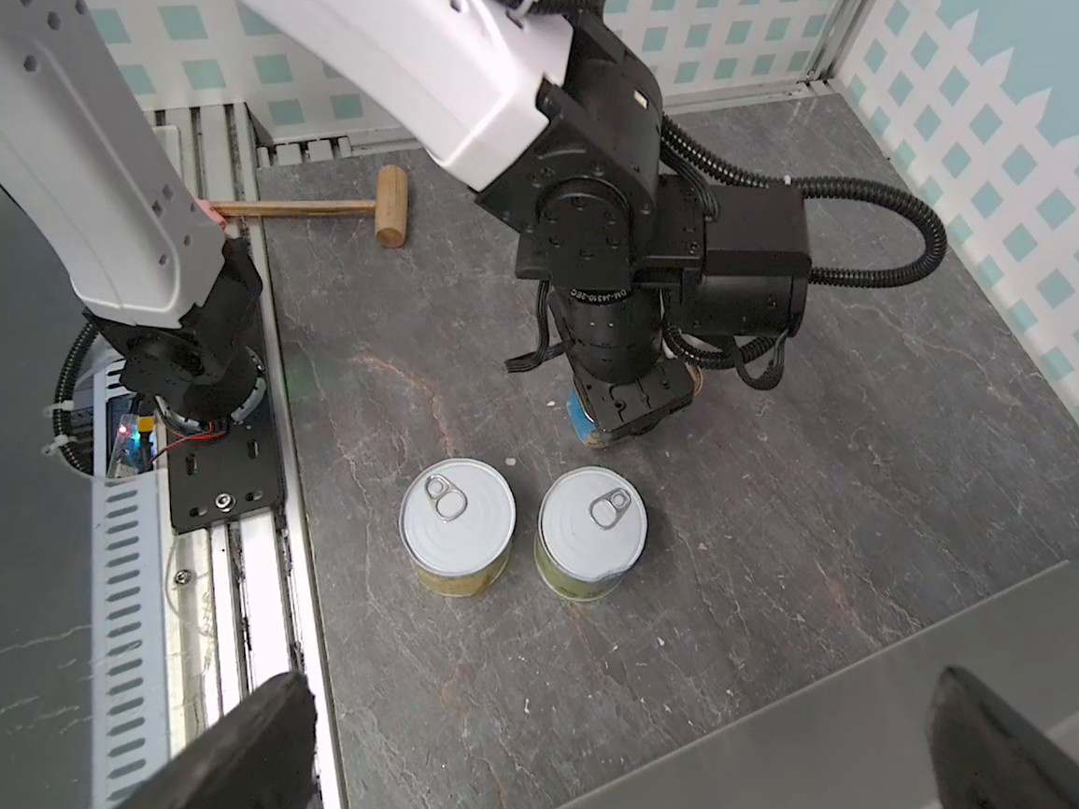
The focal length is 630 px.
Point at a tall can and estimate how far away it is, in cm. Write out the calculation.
Location: (594, 516)
Opposite edges: (537, 527), (645, 541)
Size in pixels = √((645 − 537)² + (541 − 527)²) = 109 px
Physical size ≈ 7.4 cm
Depth = focal length × physical size ÷ size in pixels = 630 × 7.4 ÷ 109 = 42.8 cm
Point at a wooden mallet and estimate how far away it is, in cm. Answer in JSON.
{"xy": [389, 205], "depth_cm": 58.0}
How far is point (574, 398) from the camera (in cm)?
49.9
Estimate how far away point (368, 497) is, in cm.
47.4
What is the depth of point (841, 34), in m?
0.843
